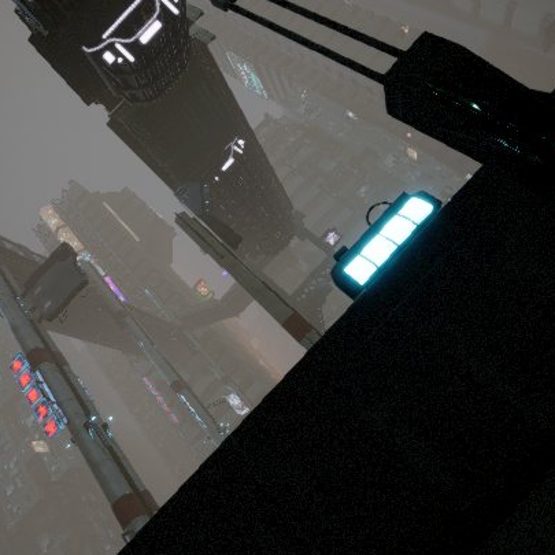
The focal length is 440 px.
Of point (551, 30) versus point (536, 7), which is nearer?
point (551, 30)

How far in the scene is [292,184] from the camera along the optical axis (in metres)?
64.8

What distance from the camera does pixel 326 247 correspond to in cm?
3739

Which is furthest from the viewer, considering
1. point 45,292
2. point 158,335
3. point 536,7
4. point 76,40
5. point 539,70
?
point 539,70

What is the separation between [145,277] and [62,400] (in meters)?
51.3

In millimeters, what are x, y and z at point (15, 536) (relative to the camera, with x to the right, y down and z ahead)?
(-39678, 39131, 64085)

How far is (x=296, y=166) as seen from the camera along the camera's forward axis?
219 ft

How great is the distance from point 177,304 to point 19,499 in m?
37.0

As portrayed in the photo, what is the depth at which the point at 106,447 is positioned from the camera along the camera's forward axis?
2008cm

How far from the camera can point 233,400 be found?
6059cm

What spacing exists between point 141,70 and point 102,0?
223 centimetres

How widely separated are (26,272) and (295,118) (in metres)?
53.7

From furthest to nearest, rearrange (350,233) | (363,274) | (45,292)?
(350,233) → (45,292) → (363,274)

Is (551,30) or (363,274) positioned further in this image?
(551,30)

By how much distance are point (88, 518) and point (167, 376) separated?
38.7m

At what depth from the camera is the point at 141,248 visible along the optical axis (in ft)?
250

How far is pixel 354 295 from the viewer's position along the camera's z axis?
4557 mm

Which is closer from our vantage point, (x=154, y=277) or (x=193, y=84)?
(x=193, y=84)

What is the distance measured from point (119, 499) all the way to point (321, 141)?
64.8m

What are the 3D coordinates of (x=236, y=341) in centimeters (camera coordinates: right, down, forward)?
(-713, 1074, 7433)

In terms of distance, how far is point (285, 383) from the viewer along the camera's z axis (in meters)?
4.46

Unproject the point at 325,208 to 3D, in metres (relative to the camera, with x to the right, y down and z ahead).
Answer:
(6.54, -9.74, 62.08)

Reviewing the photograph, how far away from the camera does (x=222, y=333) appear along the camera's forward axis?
6974 centimetres
